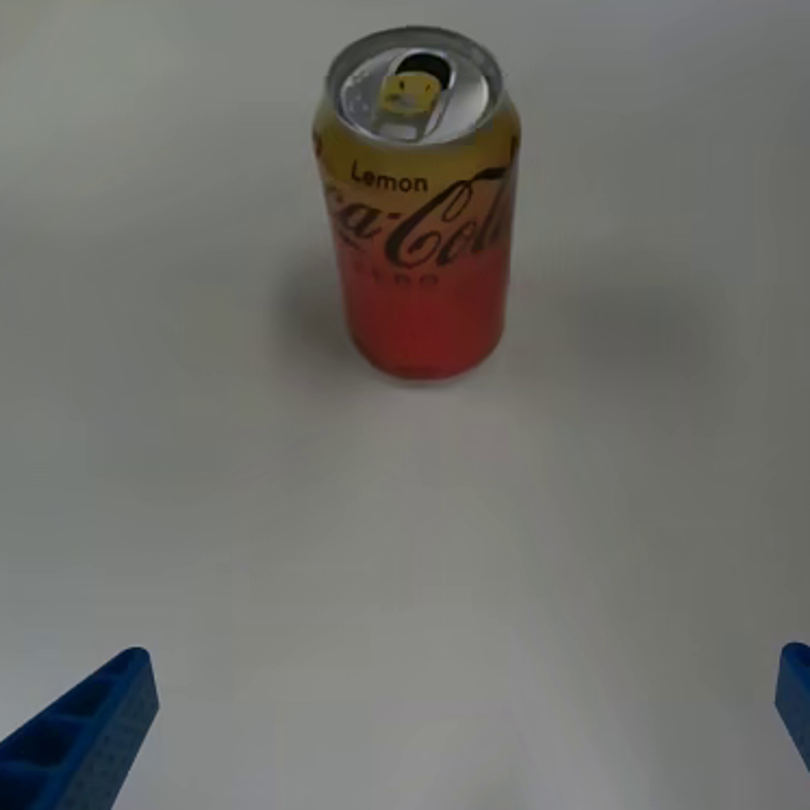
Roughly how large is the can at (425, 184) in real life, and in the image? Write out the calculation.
True span ≈ 12.6 cm
Opposite edges: (397, 29), (460, 372)
Span in the image = √((460 − 397)² + (372 − 29)²) = 349 px
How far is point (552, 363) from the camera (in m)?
0.35
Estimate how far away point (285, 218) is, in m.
0.39
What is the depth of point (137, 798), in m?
0.27
